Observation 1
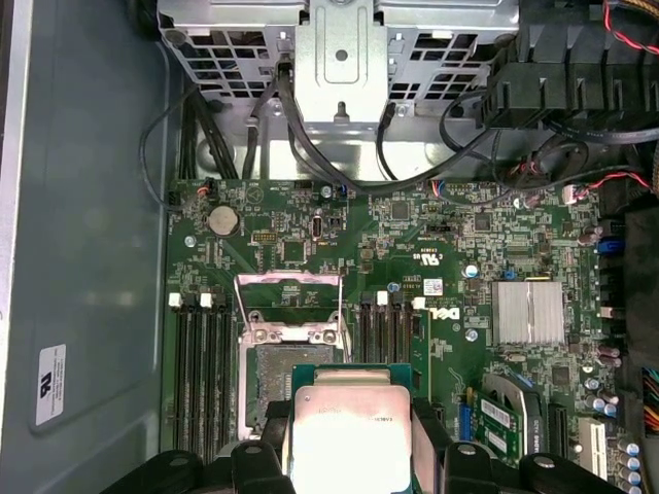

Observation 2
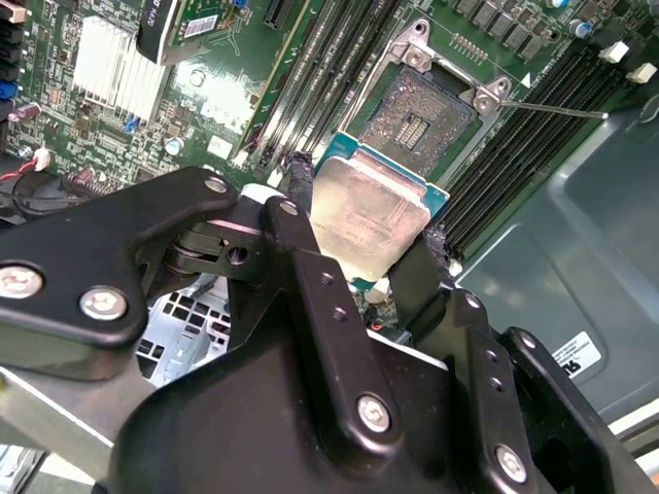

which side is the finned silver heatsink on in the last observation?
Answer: Left.
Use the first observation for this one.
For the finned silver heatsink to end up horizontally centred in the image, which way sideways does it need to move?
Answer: Left.
